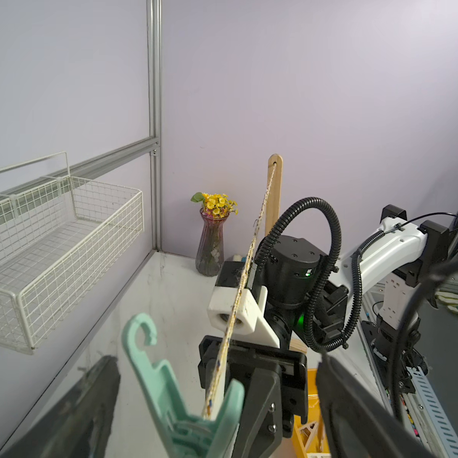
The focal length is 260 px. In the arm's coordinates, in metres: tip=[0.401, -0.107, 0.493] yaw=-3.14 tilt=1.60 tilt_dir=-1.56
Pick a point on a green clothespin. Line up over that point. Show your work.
Green clothespin: pixel (198, 437)
Where the gripper would land: (219, 397)
Error right in the picture ≈ -0.007 m
Error up in the picture ≈ -0.009 m
Picture right, in the arm's axes = (cos(yaw), sin(yaw)) = (cos(-3.14), sin(-3.14)) = (-1.000, -0.002)
Picture up, in the arm's axes = (-sin(yaw), cos(yaw)) = (0.002, -1.000)
Move = error right × picture right + error up × picture up = -0.007 × (-1.000, -0.002) + (-0.009) × (0.002, -1.000) = (0.007, 0.009) m
Target = tip + move = (0.401, -0.107) + (0.007, 0.009) = (0.408, -0.098) m
Distance to move = √(0.007² + 0.009²) = 0.011 m
Lined up already (within 0.02 m)? 0.011 < 0.02, so yes
